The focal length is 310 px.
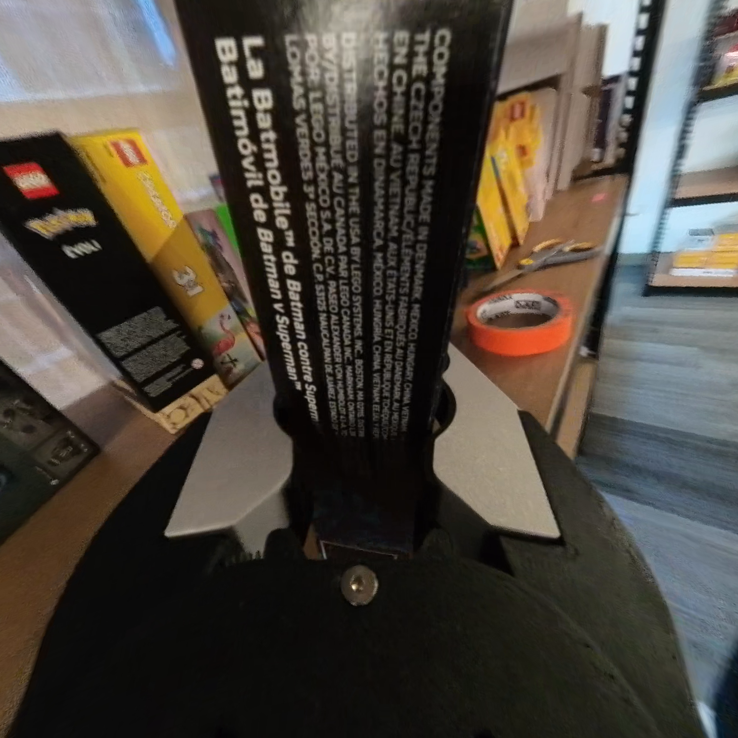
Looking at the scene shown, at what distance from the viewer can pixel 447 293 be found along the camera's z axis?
6.7 centimetres

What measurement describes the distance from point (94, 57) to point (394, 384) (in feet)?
2.379

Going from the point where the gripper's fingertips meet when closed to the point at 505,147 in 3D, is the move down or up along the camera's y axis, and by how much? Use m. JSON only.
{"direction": "up", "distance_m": 0.285}

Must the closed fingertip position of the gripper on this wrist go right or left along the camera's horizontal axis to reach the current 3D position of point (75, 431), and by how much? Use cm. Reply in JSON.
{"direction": "left", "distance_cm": 31.1}

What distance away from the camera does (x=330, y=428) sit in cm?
9.2

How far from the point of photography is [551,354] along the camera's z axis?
289mm

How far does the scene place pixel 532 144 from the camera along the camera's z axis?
470 millimetres

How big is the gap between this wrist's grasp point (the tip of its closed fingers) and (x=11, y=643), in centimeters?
30.2

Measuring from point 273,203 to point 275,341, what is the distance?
32 millimetres

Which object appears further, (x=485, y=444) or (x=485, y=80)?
(x=485, y=444)

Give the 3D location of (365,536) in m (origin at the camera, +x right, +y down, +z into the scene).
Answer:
(-0.001, 0.065, 0.121)

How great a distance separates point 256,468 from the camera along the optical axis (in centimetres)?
7.4

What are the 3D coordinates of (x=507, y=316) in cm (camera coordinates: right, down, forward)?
(16.3, -6.2, 36.4)

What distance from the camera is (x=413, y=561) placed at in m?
0.053

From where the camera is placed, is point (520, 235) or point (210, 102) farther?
point (520, 235)

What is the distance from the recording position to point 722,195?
1.810 meters

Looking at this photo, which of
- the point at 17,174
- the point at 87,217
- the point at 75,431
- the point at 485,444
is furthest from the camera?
the point at 75,431

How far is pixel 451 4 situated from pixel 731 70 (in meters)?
2.842

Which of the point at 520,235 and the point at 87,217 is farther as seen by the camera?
the point at 520,235

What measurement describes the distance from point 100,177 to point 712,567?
5.805 feet

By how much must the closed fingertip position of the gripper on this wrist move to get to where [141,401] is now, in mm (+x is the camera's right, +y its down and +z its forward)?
(-236, 48, 170)

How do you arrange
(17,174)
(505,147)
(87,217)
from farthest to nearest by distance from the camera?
(505,147) → (87,217) → (17,174)

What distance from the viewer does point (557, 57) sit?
38.4cm

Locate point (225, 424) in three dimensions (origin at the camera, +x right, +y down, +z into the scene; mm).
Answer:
(-40, 16, 87)

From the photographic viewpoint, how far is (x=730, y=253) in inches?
79.98

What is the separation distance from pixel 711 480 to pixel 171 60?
207.3 centimetres

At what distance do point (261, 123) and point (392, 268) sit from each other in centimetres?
3.3
